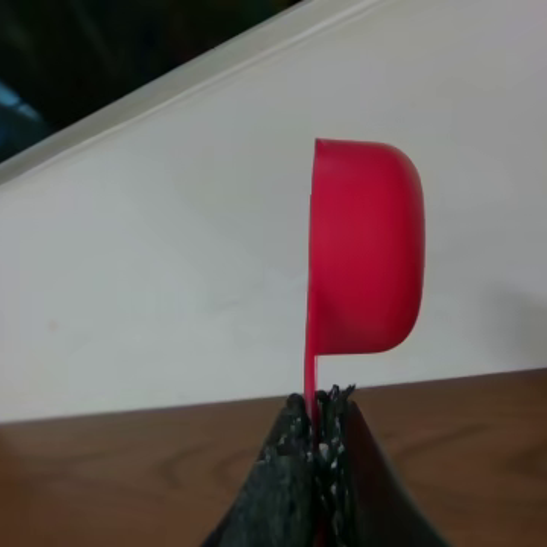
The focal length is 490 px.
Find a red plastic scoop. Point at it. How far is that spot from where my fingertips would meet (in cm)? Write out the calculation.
Where the fingertips would meet: pixel (305, 451), depth ≈ 9.5 cm
Red plastic scoop: pixel (366, 243), depth ≈ 9.9 cm
Forward = object depth − fingertip depth = 9.9 − 9.5 = 0.4 cm
Right of the fingertips ≈ 1.2 cm
Down from the fingertips ≈ -4.0 cm
Total distance = √(forward² + right² + down²) = √(0.4² + 1.2² + (-4.0)²) = 4.2 cm
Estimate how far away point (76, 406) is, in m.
0.776
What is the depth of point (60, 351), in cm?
71.2
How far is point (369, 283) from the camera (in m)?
0.099
